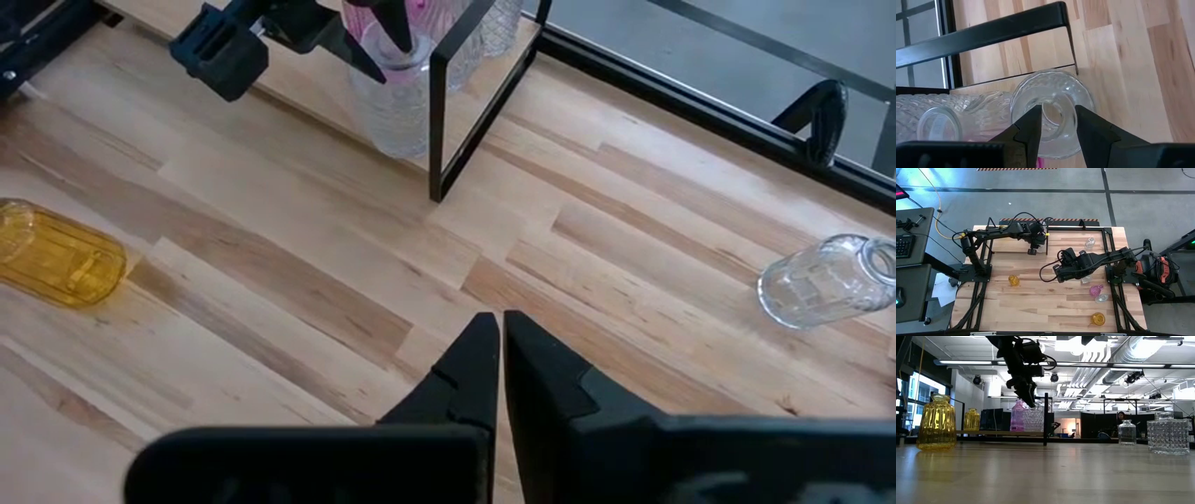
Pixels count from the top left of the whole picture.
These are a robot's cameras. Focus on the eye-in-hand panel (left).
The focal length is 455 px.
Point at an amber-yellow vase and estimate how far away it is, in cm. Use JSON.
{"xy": [56, 255], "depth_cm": 31.5}
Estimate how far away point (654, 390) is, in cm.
36.9
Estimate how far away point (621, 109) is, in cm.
46.6
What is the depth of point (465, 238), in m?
0.41
